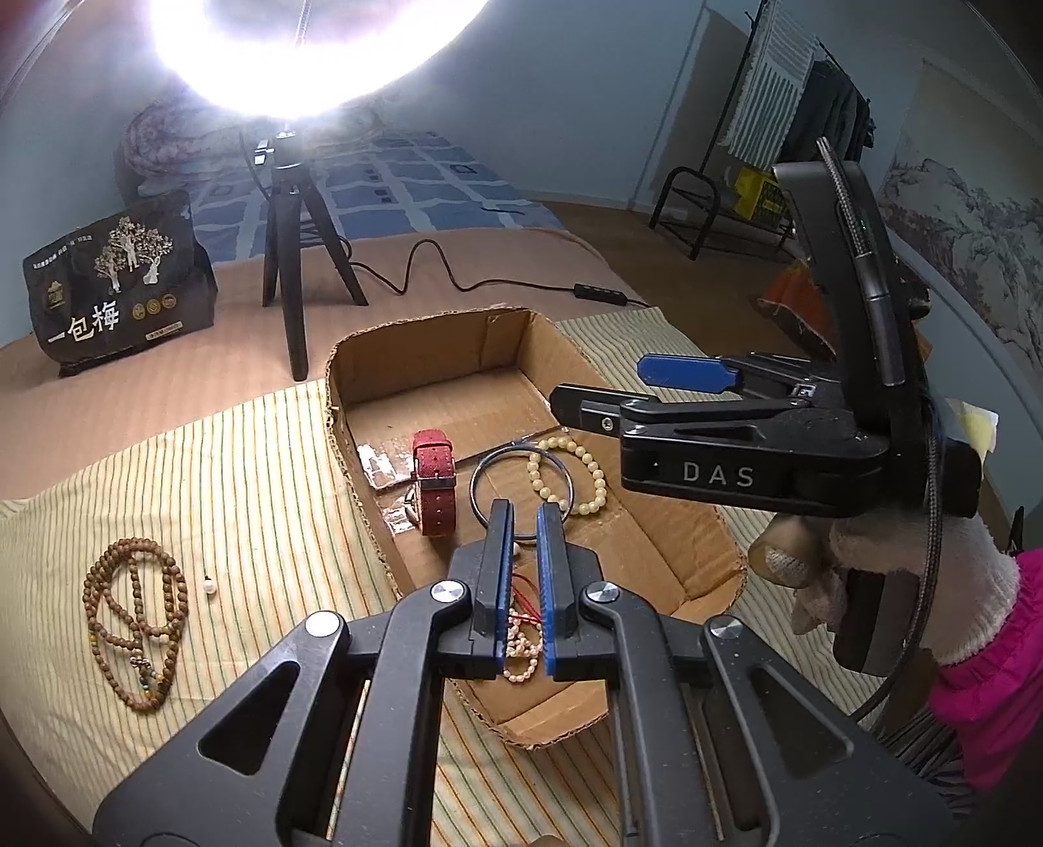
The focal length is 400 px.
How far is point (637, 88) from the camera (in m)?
1.369
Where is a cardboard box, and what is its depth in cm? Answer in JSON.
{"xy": [472, 374], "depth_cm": 33.2}
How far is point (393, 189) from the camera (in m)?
0.666
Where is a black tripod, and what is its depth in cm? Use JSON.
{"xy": [291, 178], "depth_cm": 23.3}
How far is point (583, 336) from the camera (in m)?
0.414
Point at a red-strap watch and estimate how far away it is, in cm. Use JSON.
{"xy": [432, 451], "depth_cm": 20.8}
